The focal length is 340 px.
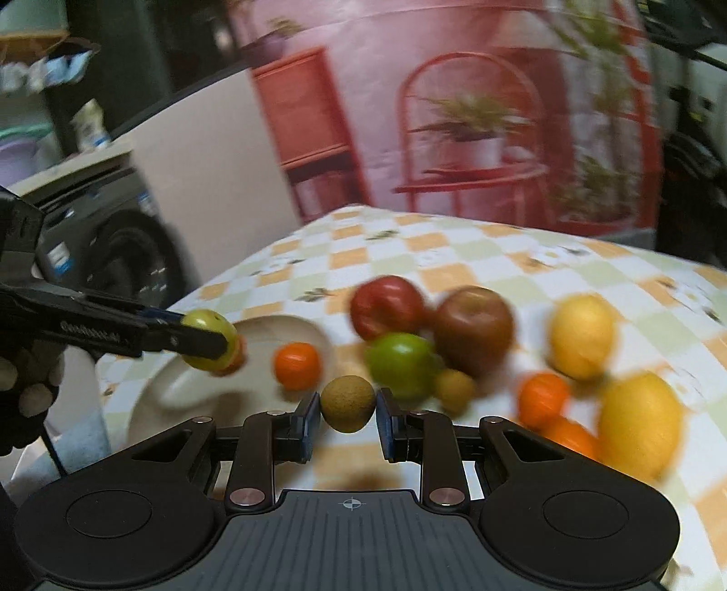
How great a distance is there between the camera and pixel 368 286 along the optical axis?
27.1cm

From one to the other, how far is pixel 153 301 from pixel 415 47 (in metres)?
1.201

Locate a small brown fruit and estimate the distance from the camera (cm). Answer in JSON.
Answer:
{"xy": [348, 403], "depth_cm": 13.6}

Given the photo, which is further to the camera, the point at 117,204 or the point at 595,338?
the point at 117,204

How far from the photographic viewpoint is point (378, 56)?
66.3 cm

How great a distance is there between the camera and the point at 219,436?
0.087m

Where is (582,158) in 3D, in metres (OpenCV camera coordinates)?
(0.698, -0.477, 0.751)

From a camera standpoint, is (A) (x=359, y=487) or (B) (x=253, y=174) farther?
(B) (x=253, y=174)

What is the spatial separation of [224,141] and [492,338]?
1.225 meters

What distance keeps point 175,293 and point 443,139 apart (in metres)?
1.075

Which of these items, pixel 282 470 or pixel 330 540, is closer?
pixel 330 540

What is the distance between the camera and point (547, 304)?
278 millimetres

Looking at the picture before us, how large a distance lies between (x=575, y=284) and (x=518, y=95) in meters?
0.724

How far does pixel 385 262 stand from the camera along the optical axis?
43.2 cm

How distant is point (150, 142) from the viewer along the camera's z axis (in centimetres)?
105.2

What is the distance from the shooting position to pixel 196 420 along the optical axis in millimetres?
87

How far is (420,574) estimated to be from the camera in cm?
3.9

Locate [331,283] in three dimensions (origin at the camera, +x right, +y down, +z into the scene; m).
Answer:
(-0.021, -0.043, 0.421)
